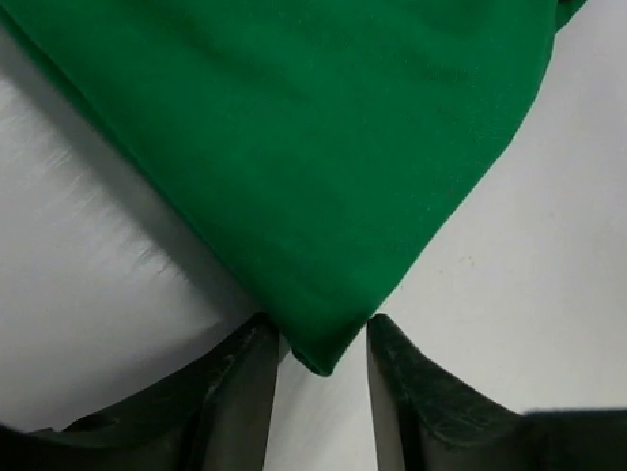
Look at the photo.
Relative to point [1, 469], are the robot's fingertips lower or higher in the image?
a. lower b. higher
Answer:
b. higher
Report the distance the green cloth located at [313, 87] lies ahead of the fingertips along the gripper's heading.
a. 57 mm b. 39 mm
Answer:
b. 39 mm
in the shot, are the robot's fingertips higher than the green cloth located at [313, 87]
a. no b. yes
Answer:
a. no
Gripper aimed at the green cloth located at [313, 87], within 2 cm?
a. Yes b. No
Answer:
b. No
